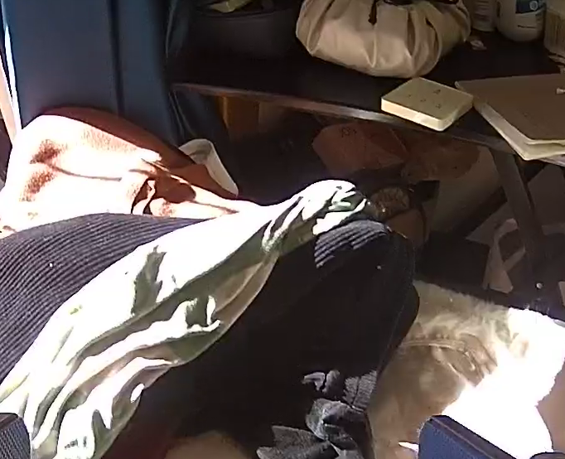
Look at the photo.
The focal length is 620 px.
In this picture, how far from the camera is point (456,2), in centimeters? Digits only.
77.7
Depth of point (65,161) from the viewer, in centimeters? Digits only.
73.8
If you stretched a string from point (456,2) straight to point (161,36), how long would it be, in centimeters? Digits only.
40.1
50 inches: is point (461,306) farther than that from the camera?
No
